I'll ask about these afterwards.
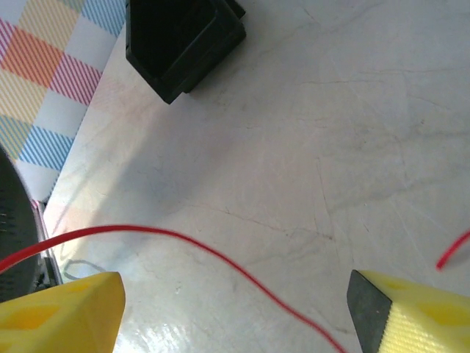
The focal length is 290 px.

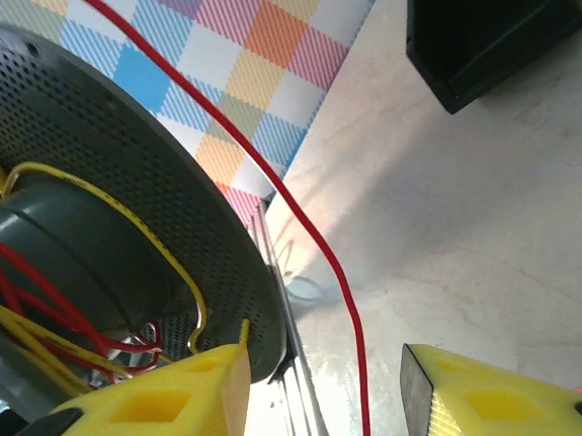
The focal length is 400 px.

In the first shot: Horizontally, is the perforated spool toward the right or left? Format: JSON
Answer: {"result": "left"}
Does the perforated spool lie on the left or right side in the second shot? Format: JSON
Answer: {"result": "left"}
